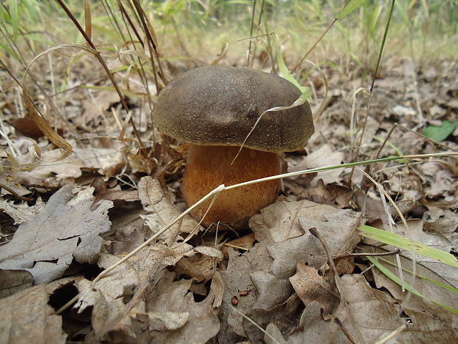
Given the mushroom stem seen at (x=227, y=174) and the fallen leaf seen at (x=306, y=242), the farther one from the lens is the mushroom stem.
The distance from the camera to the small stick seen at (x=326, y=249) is 16.3 cm.
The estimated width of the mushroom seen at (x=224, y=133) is 9.3 cm.
